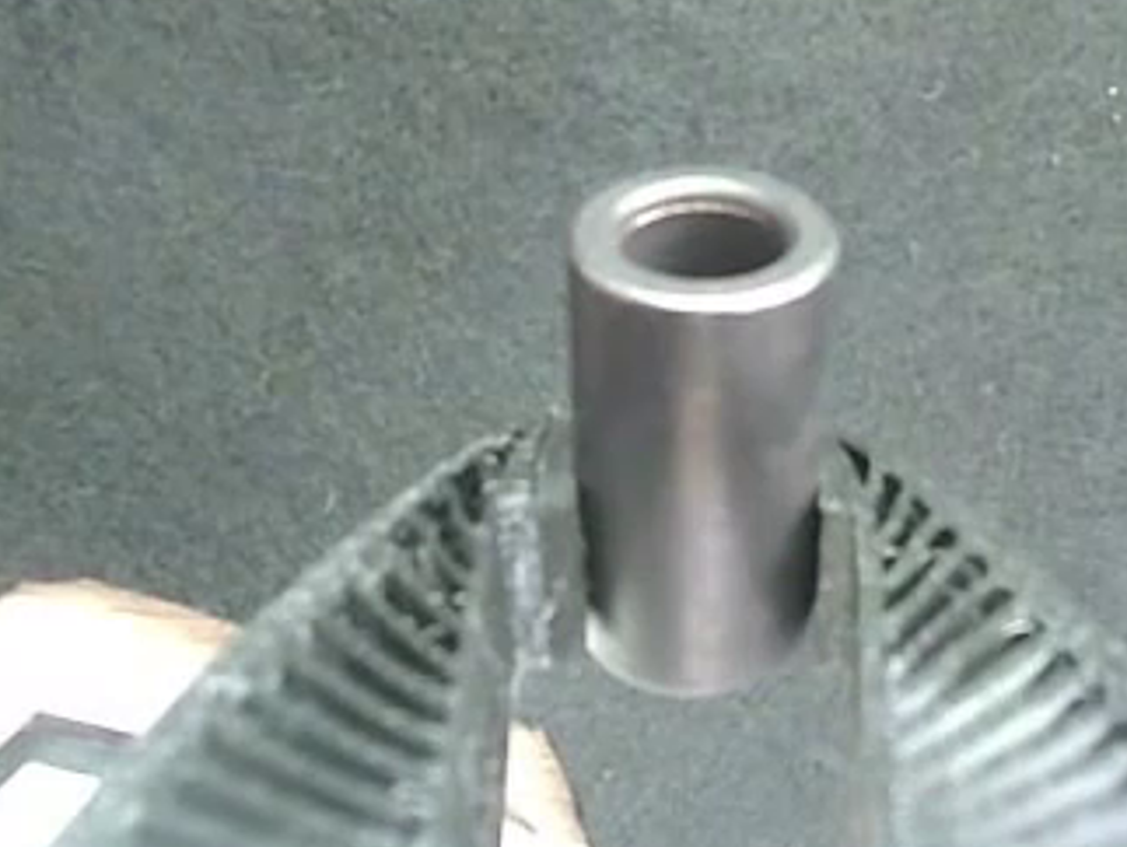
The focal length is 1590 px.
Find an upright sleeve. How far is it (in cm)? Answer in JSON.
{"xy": [705, 404], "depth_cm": 11.3}
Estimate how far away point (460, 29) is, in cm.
21.6
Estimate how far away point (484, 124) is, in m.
0.22
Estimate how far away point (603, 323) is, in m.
0.11
